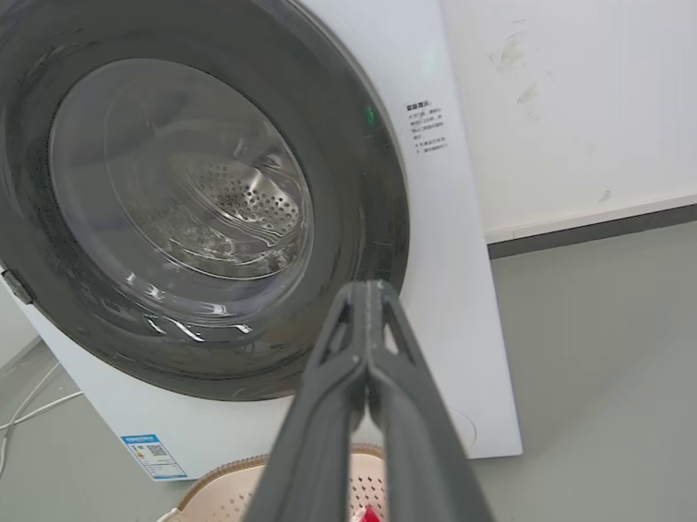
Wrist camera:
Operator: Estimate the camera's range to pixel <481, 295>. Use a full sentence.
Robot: Pixel <481, 295> sits 50.3 centimeters from the camera.
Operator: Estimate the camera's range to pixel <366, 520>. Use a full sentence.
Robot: Pixel <366, 520> sits 55.7 centimeters from the camera.
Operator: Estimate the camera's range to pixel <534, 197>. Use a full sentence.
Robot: Pixel <534, 197> sits 105.2 centimeters from the camera.
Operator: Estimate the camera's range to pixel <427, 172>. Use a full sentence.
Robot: Pixel <427, 172> sits 44.2 centimeters from the camera.
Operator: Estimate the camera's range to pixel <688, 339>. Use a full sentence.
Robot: Pixel <688, 339> sits 74.3 centimeters from the camera.
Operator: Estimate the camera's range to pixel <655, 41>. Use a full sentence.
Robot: Pixel <655, 41> sits 87.0 centimeters from the camera.
